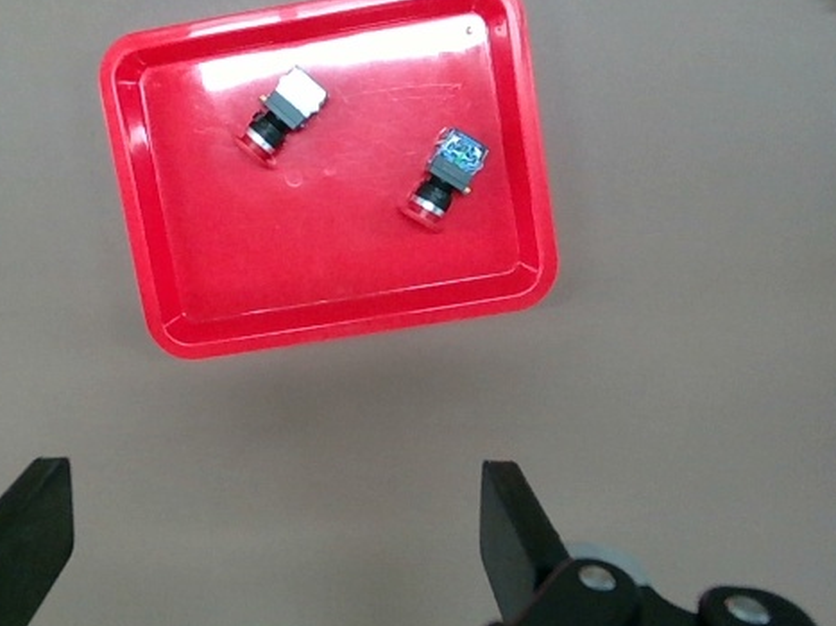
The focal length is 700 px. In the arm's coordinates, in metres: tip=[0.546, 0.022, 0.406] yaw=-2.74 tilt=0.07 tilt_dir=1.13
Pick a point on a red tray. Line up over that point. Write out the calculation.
Red tray: pixel (294, 251)
Spot straight below the gripper: (335, 222)
Gap right in the image ≈ -0.034 m
Gap up in the image ≈ -0.024 m
Image right, in the arm's axes = (cos(yaw), sin(yaw)) = (cos(-2.74), sin(-2.74)) = (-0.920, -0.391)
Image up, in the arm's axes = (-sin(yaw), cos(yaw)) = (0.391, -0.920)
Move = gap right * image right + gap up * image up = -0.034 * (-0.920, -0.391) + (-0.024) * (0.391, -0.920) = (0.022, 0.035) m
Goal = tip + move = (0.546, 0.022) + (0.022, 0.035) = (0.568, 0.057) m
Distance to move = sqrt(0.022^2 + 0.035^2) = 0.041 m
Lined up before the move (within 0.02 m)? 0.041 >= 0.02, so no
